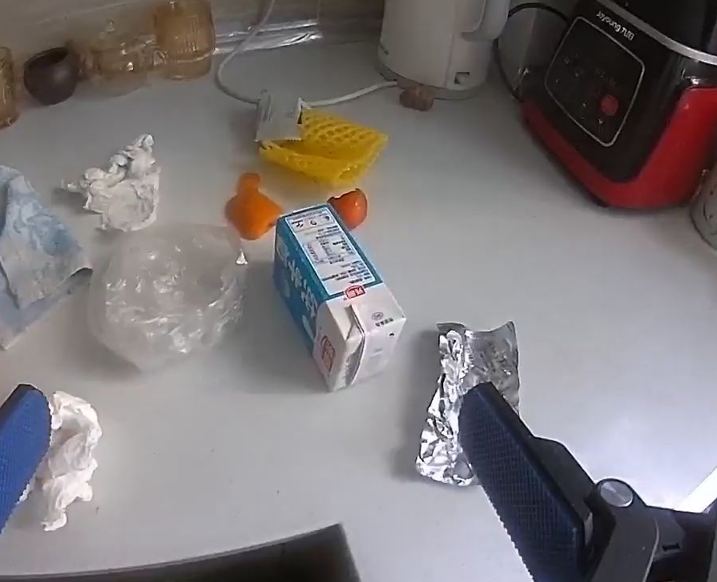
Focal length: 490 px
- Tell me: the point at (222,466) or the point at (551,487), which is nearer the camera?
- the point at (551,487)
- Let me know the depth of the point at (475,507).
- approx. 11.2 in
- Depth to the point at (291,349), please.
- approx. 13.3 in
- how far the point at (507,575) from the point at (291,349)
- approx. 8.3 in
